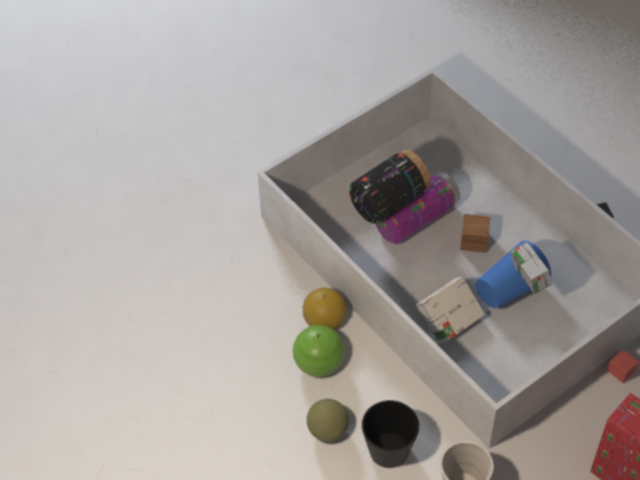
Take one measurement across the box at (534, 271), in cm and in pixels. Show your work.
True size ≈ 7.8 cm
Edge pixels: (517, 248), (545, 287)
Apparent size = √((545 − 517)² + (287 − 248)²) = 48 px
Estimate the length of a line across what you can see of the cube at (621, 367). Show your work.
True size ≈ 4.0 cm
Edge pixels: (615, 376), (630, 356)
Apparent size = √((630 − 615)² + (376 − 356)²) = 25 px
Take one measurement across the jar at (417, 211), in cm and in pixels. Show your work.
True size ≈ 15.8 cm
Edge pixels: (386, 239), (454, 181)
Apparent size = √((454 − 386)² + (239 − 181)²) = 89 px
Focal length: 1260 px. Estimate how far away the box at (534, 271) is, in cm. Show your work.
Depth = focal length × true size ÷ apparent size = 1260 × 7.8 ÷ 48 = 204.8 cm
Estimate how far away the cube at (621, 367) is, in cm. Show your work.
Depth = focal length × true size ÷ apparent size = 1260 × 4.0 ÷ 25 = 201.6 cm
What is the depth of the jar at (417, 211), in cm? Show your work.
Depth = focal length × true size ÷ apparent size = 1260 × 15.8 ÷ 89 = 223.7 cm
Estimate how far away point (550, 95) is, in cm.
243.7
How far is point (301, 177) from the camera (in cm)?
225.6
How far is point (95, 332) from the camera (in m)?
2.12
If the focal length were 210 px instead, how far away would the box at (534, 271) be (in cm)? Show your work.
Depth = focal length × true size ÷ apparent size = 210 × 7.8 ÷ 48 = 34.1 cm
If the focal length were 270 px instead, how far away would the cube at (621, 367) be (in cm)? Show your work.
Depth = focal length × true size ÷ apparent size = 270 × 4.0 ÷ 25 = 43.2 cm
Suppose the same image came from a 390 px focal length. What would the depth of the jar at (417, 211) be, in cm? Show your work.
Depth = focal length × true size ÷ apparent size = 390 × 15.8 ÷ 89 = 69.2 cm
